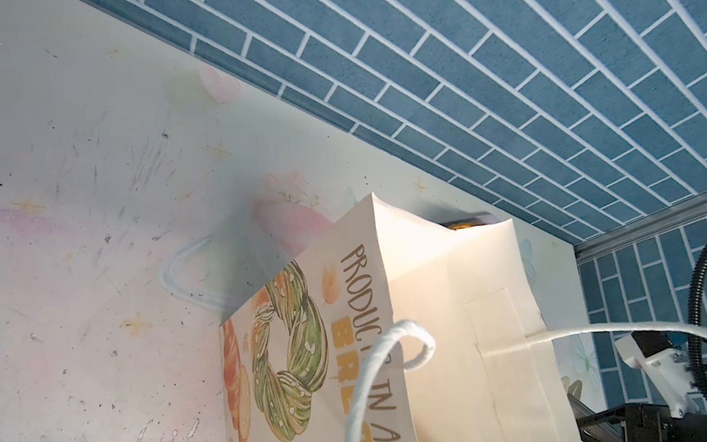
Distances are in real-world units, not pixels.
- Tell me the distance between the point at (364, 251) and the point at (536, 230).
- Roughly 79.0 cm.
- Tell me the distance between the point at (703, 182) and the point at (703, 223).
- Roughly 8.1 cm.
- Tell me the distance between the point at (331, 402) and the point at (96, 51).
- Roughly 47.1 cm.
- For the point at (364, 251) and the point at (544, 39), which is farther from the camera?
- Farther: the point at (544, 39)
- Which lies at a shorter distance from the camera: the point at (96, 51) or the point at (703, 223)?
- The point at (96, 51) is the nearer one.
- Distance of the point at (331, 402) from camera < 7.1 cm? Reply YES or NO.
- NO
